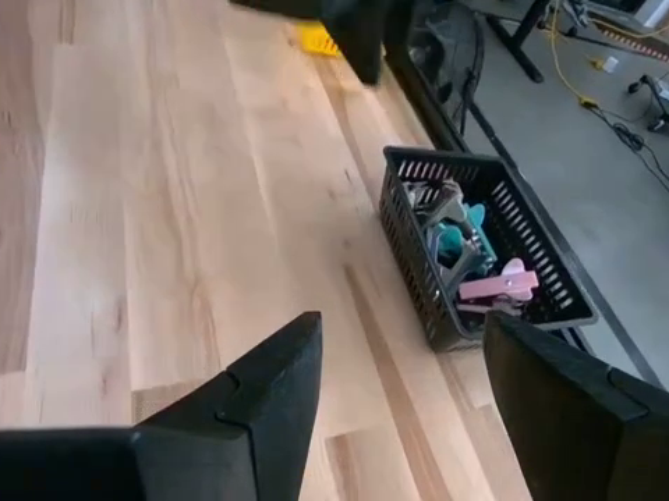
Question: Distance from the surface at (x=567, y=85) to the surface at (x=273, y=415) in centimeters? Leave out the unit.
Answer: 345.7

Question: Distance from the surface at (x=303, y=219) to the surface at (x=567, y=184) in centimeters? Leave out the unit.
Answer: 220.3

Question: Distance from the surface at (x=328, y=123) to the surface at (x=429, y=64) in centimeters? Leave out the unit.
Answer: 19.6

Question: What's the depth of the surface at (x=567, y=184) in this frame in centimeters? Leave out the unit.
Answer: 216.8

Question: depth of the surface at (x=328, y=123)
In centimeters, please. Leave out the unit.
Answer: 41.4

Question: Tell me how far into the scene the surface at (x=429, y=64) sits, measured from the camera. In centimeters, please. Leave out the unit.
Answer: 52.9

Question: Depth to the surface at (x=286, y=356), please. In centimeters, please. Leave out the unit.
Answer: 8.1

